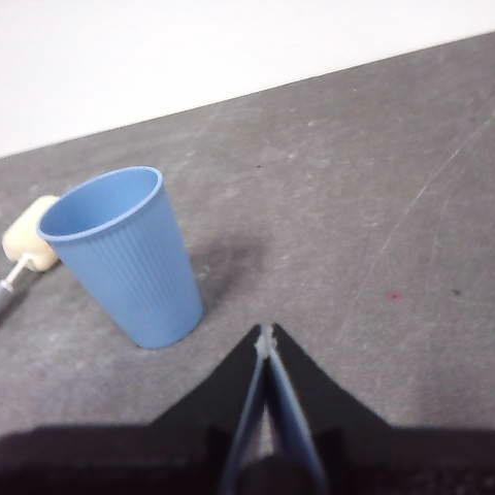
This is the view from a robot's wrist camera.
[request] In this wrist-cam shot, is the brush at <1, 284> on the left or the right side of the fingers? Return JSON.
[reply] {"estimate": "left"}
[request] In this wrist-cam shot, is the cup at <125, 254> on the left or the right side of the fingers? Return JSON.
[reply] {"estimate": "left"}
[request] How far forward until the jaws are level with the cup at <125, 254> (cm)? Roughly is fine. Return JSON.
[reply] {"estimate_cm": 14}
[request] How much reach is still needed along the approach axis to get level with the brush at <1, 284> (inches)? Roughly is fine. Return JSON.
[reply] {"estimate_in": 10}
